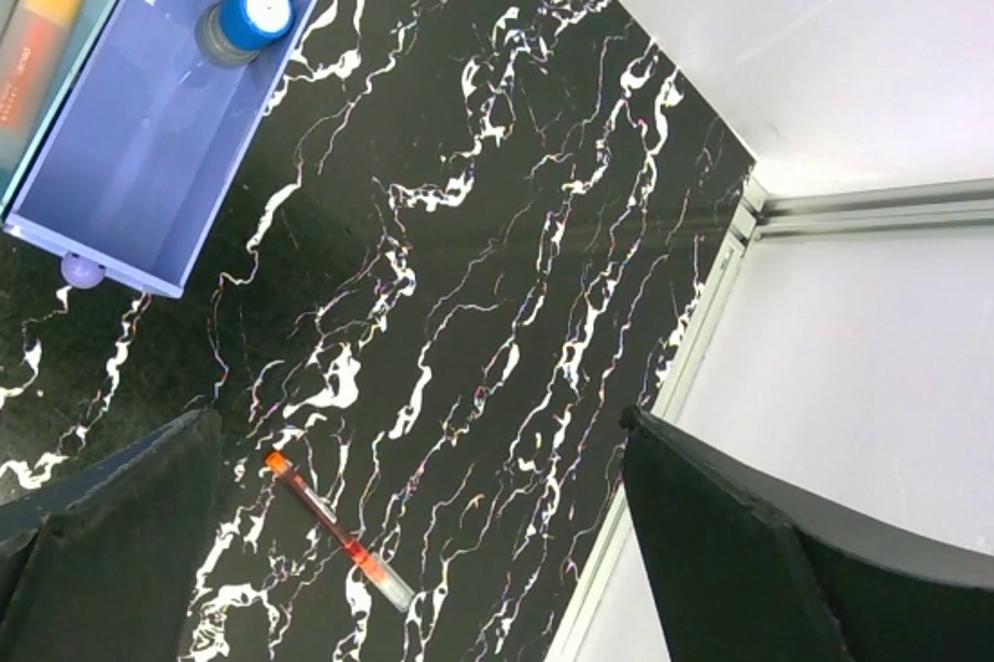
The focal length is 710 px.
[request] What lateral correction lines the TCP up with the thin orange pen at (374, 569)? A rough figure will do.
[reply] Left: 0.03 meters.
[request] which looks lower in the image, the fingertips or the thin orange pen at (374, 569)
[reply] The thin orange pen at (374, 569).
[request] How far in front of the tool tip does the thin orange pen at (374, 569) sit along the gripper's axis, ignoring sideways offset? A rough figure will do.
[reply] Around 0.09 meters.
